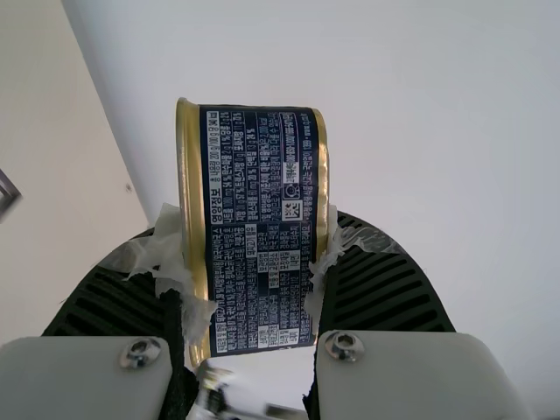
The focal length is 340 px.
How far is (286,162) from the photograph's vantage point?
0.104 meters

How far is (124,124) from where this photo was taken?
2.037 ft

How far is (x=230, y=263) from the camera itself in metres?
0.105

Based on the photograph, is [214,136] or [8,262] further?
[8,262]

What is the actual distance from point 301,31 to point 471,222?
1.703ft

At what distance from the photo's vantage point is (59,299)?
0.545 metres

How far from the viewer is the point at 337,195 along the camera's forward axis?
0.698 m

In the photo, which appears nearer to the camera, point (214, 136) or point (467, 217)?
point (214, 136)

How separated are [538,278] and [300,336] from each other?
0.931 m

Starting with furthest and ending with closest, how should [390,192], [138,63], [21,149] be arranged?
[390,192] > [138,63] > [21,149]

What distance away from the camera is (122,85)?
557mm

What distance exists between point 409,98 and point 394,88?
0.103ft

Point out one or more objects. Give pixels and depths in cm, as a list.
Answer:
- can (262, 227): 10.5 cm

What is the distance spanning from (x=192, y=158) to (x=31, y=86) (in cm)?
43.3

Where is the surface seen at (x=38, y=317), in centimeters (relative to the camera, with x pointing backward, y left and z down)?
(-50.6, 36.2, 16.9)

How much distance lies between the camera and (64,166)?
495 millimetres

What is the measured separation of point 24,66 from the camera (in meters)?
0.393

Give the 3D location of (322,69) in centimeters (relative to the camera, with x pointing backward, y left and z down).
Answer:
(-51.2, -6.4, -20.3)
